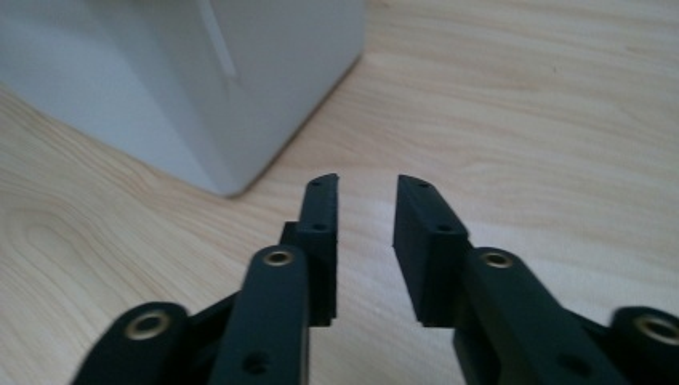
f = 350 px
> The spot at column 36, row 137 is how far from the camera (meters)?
0.245 m.
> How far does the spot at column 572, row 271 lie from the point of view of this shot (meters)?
0.148 m.
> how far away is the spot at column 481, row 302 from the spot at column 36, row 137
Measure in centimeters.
30.7 cm.
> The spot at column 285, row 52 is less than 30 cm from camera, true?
Yes.
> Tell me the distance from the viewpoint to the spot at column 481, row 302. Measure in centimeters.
6.5 cm.
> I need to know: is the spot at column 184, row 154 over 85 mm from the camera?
Yes.
